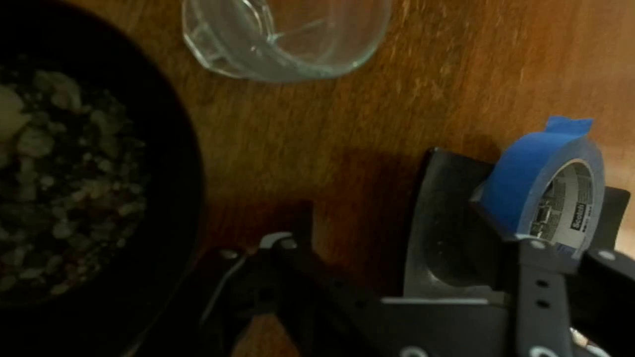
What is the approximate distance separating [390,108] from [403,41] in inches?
1.39

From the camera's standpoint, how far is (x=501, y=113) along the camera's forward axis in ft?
0.80

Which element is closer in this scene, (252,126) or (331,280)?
(331,280)

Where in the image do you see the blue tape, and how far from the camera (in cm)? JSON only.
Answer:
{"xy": [513, 173], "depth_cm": 20.3}

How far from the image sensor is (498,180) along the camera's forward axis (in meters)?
0.21

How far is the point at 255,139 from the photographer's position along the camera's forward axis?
148 mm

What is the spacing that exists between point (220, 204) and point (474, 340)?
0.326 ft

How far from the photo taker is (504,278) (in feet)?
0.43

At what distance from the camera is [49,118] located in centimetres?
10.8

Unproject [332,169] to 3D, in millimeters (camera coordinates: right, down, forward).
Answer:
(5, -5, 171)

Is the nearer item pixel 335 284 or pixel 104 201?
pixel 335 284

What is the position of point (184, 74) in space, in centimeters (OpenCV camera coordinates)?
(-4.9, -3.8, 13.1)

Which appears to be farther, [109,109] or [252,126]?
[252,126]

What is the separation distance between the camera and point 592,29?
0.31 m

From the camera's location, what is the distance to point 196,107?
13.5cm

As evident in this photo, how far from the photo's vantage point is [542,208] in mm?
264

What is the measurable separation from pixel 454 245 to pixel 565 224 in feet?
0.37
